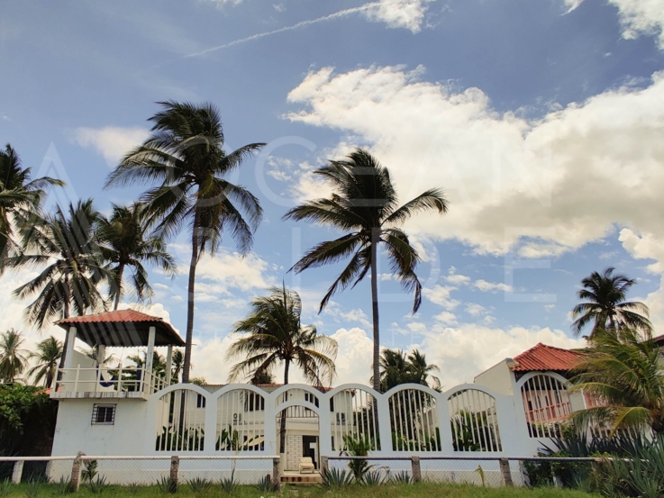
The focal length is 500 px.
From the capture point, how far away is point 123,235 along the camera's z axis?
72.2 feet

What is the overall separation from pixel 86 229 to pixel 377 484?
18.4m

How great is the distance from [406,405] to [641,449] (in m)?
5.08

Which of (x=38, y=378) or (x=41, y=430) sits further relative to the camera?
(x=38, y=378)

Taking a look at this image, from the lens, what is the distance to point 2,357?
137 feet

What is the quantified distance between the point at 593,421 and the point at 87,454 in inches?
512

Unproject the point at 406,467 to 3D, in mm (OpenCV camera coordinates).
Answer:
(1822, 5490, 13071)

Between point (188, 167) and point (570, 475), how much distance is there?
15332 millimetres

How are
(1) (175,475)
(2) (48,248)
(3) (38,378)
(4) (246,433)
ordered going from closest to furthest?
(1) (175,475) → (4) (246,433) → (2) (48,248) → (3) (38,378)

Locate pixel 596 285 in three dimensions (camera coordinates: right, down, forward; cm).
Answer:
(1695, 233, 3423)

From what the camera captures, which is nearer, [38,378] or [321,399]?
[321,399]

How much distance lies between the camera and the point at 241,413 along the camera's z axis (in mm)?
13325

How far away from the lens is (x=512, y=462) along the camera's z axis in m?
13.5

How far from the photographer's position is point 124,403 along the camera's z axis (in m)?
13.5

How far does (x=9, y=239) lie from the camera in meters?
18.1

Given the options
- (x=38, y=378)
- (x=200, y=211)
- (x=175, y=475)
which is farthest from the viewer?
(x=38, y=378)

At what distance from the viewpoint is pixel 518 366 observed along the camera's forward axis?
1474 cm

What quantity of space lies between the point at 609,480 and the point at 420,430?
4.52m

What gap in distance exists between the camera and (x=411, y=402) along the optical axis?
537 inches

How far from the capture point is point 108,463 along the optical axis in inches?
503

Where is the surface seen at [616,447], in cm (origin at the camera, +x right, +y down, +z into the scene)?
(636, 446, 1211)

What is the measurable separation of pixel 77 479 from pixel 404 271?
40.6 feet

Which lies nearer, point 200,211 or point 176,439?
point 176,439
